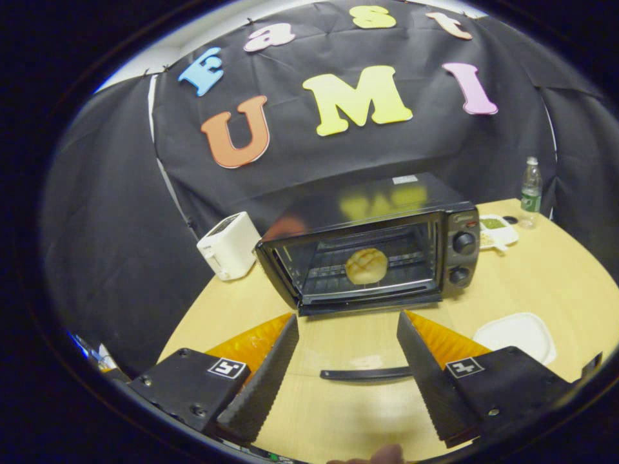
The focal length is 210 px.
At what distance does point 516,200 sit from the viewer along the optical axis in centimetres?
44.2

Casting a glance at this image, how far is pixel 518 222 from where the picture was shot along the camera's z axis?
1.159 feet

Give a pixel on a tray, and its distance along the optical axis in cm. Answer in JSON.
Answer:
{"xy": [496, 232], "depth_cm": 36.0}

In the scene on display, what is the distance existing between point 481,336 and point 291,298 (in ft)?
1.125

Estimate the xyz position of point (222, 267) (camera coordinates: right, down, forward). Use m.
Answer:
(-0.267, 0.118, 0.576)

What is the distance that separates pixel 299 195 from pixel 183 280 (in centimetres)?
70.8

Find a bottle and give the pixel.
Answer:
(530, 191)

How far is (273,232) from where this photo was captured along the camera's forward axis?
1.112ft

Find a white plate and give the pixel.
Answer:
(516, 335)

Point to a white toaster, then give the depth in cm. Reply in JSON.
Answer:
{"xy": [229, 245], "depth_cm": 56.2}

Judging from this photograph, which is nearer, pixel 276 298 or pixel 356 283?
pixel 356 283

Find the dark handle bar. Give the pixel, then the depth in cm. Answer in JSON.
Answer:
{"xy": [364, 373], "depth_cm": 21.3}

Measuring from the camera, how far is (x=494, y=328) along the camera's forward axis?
0.189 metres

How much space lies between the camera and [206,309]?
1.700 ft

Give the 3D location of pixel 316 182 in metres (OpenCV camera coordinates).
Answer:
(0.021, -0.209, 0.752)

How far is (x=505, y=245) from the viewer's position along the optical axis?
318mm

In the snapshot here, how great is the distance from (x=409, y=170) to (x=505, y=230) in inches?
16.26

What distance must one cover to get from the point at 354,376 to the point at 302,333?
175 mm

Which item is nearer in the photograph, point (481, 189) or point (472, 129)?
point (472, 129)

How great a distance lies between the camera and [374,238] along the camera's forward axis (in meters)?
0.504

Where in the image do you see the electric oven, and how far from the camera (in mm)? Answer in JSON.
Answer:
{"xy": [377, 251], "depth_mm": 376}

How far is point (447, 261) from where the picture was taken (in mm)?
264

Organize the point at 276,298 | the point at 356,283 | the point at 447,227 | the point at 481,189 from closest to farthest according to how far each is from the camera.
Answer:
the point at 447,227 → the point at 356,283 → the point at 276,298 → the point at 481,189
